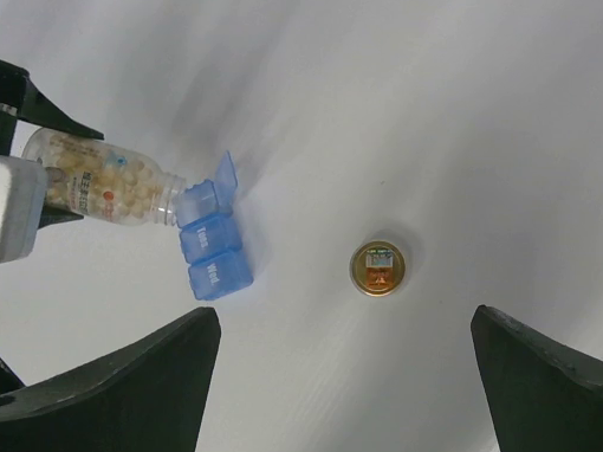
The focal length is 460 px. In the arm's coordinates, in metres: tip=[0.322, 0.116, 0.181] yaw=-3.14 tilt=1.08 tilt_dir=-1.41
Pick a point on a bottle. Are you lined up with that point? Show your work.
Bottle: at (104, 181)
Where the gripper would land if lowered straight down: (421, 328)
Error right in the picture ≈ -0.185 m
Error up in the picture ≈ 0.093 m
Picture right, in the arm's axes = (cos(yaw), sin(yaw)) = (cos(-3.14), sin(-3.14)) = (-1.000, -0.002)
Picture up, in the arm's axes = (-sin(yaw), cos(yaw)) = (0.002, -1.000)
Move = error right × picture right + error up × picture up = -0.185 × (-1.000, -0.002) + 0.093 × (0.002, -1.000) = (0.185, -0.093) m
Goal = tip + move = (0.322, 0.116) + (0.185, -0.093) = (0.507, 0.023) m
Distance to move = √(0.185² + (-0.093)²) = 0.207 m
Lined up (within 0.02 m)? 0.207 ≥ 0.02, so no
